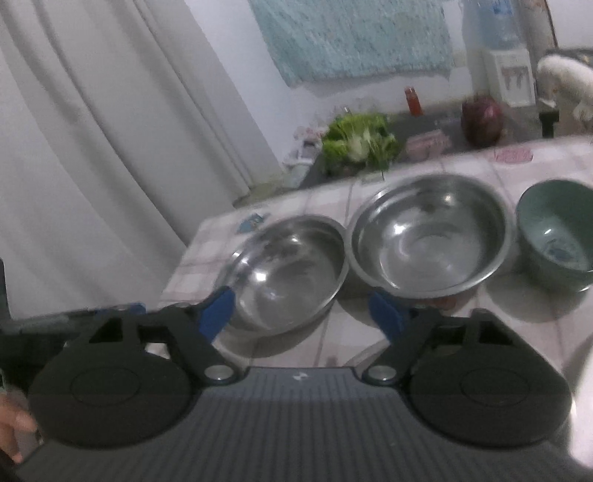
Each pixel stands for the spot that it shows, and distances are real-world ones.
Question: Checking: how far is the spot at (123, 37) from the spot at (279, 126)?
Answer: Approximately 118 cm

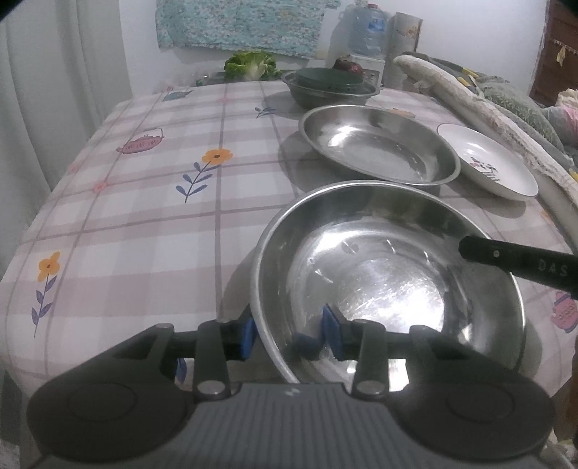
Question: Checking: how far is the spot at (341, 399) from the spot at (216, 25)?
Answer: Approximately 220 cm

